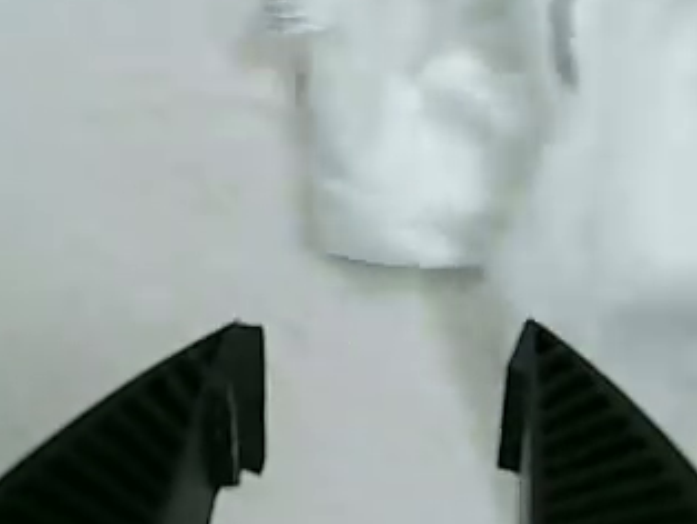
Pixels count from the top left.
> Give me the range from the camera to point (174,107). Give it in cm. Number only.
27.5
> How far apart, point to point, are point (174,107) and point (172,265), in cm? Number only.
4.5
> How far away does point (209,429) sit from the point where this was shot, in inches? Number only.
4.7
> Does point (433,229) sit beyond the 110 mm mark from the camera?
Yes.
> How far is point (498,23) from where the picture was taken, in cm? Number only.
24.9
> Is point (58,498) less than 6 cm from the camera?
No.
